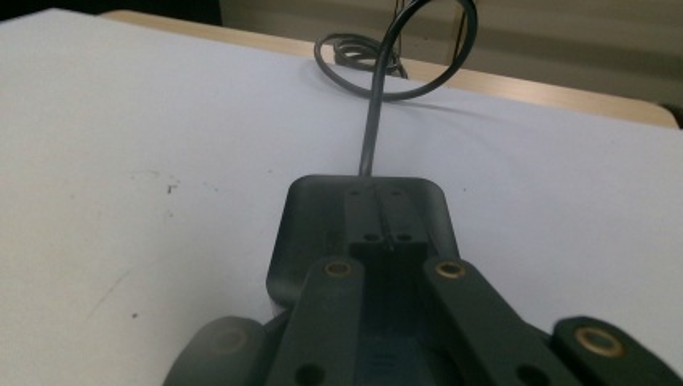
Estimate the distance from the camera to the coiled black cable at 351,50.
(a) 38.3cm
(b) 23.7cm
(a) 38.3cm
